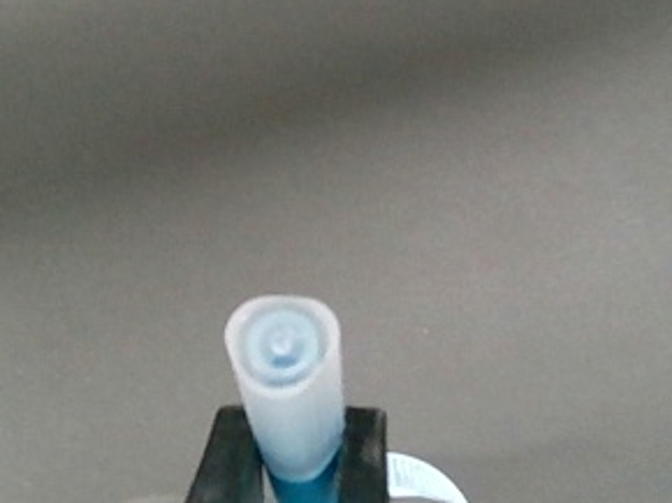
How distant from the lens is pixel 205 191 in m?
0.406

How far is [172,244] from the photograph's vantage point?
0.404 meters

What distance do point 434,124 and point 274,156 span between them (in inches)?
2.93

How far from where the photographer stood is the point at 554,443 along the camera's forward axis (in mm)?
393

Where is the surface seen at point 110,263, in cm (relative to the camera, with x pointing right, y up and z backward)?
(-10.1, -0.5, -40.4)

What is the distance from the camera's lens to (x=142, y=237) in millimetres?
405

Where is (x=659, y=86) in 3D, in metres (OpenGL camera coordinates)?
(0.149, 0.076, -0.408)

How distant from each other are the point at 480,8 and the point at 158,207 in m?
0.176

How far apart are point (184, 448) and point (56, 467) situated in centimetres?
5.5

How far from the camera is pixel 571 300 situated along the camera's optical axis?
0.399m

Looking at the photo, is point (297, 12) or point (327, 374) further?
point (297, 12)

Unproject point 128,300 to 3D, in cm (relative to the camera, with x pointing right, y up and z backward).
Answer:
(-9.2, -2.1, -40.2)

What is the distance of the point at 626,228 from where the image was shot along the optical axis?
402 mm

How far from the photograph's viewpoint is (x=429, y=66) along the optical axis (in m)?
0.410

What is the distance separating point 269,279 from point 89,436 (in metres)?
0.103

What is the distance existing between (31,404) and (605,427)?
0.817 feet

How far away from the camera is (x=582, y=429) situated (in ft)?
1.292

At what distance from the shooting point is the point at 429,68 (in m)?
0.410

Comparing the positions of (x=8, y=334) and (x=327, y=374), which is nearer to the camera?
(x=327, y=374)

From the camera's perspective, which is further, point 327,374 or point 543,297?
point 543,297

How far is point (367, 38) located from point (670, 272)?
17.3cm
